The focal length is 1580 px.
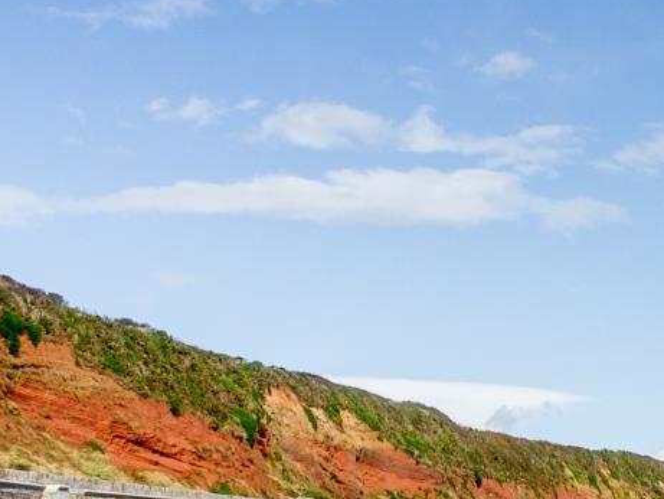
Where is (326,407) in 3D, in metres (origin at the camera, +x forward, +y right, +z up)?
(74.31, -0.11, -7.30)

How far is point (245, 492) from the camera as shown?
5859 centimetres

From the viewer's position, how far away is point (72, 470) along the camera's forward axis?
5021 cm

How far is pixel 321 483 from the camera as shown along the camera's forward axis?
221 feet

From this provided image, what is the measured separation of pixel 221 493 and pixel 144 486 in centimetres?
971

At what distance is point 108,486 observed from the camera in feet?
136

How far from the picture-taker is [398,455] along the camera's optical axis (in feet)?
250

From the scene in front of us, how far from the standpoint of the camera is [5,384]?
5353 cm

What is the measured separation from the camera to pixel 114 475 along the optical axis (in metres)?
52.6

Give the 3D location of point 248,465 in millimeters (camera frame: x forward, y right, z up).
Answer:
(61755, -2998, -8211)

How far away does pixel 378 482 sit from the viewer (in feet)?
237

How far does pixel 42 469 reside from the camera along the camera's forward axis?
4848 cm

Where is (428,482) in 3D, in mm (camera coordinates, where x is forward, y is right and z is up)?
(76976, 4758, -11293)

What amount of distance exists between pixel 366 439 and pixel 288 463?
9508 mm
